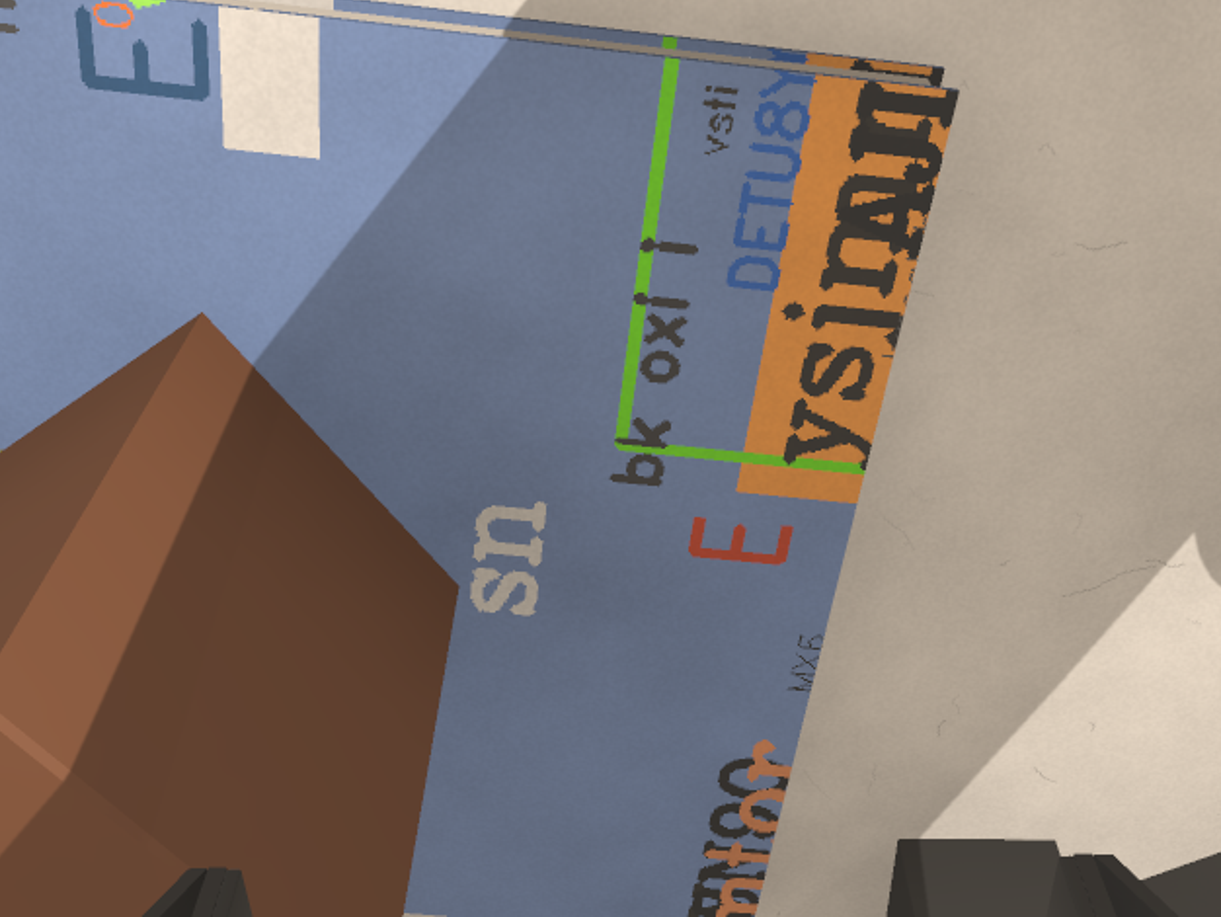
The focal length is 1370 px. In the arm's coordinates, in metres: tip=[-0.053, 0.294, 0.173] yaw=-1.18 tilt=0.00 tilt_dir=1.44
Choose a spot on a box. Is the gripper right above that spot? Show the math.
Box: pixel (127, 672)
Going straight down, the gripper lands at: (640, 362)
Error right in the image ≈ -0.053 m
Error up in the image ≈ -0.001 m
Image right, in the arm's axes = (cos(yaw), sin(yaw)) = (cos(-1.18), sin(-1.18)) = (0.381, -0.925)
Image up, in the arm's axes = (-sin(yaw), cos(yaw)) = (0.925, 0.381)
Move = error right × image right + error up × image up = -0.053 × (0.381, -0.925) + (-0.001) × (0.925, 0.381) = (-0.021, 0.049) m
Goal = tip + move = (-0.053, 0.294) + (-0.021, 0.049) = (-0.074, 0.343) m
Distance to move = √((-0.021)² + 0.049²) = 0.053 m
Lined up (within 0.02 m)? 0.053 ≥ 0.02, so no
